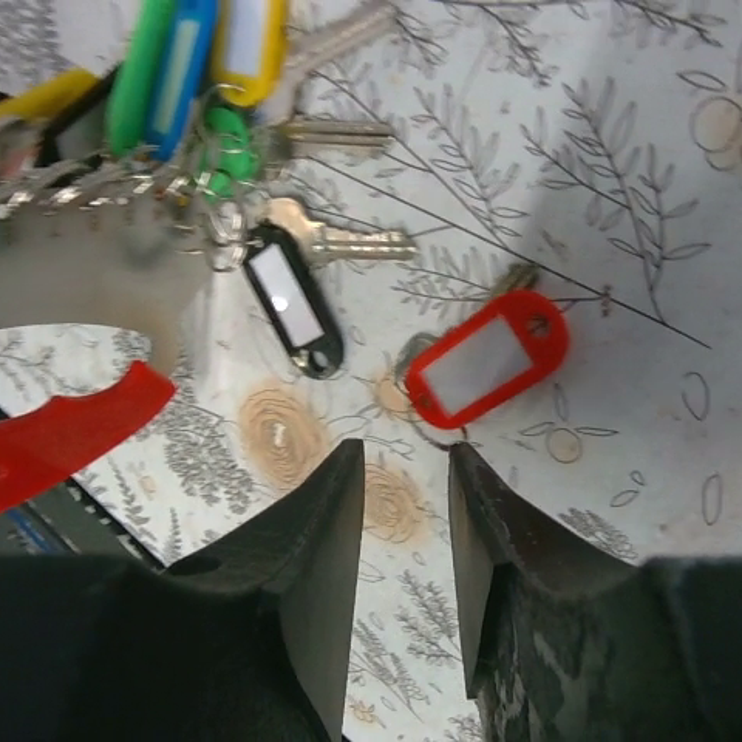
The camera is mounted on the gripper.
How much does the wrist need to advance for the fingertips to be even with the black-tagged key at pixel (x=274, y=266)?
0.056 meters more.
How much does the wrist need to advance for the fingertips to be even with the yellow tag at pixel (x=251, y=34)?
0.086 meters more.
How much does the wrist need to advance for the fingertips to be even with the red tag at pixel (x=512, y=343)?
0.019 meters more.
Does the direction the gripper faces take it within 0.021 meters of the black-tagged key at pixel (x=274, y=266)? (Y/N)
N.
does the gripper need to shift left to line up with the red tag at pixel (x=512, y=343)
(Y/N)
N.
